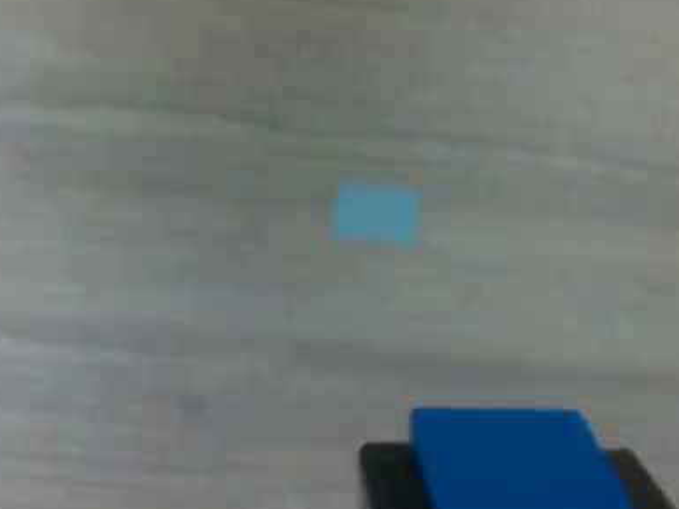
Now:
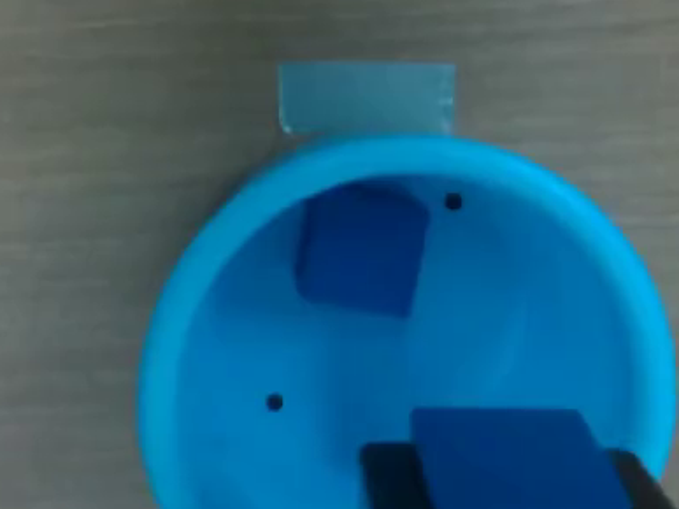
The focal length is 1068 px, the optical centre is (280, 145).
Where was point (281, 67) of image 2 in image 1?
out of view
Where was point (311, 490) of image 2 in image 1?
out of view
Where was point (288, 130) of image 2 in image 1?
out of view
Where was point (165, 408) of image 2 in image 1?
out of view
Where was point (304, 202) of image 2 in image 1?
out of view
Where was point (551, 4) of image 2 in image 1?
out of view
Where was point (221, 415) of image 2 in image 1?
out of view
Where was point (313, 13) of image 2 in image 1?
out of view
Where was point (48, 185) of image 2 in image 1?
out of view
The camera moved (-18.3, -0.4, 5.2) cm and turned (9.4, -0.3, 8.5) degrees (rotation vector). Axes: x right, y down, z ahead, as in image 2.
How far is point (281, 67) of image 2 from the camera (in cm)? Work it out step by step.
Same point in image 1: out of view, so can't triangulate
Depth ≈ 26.4 cm
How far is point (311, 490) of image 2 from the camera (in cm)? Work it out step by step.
Same point in image 1: out of view, so can't triangulate
Depth ≈ 25.6 cm
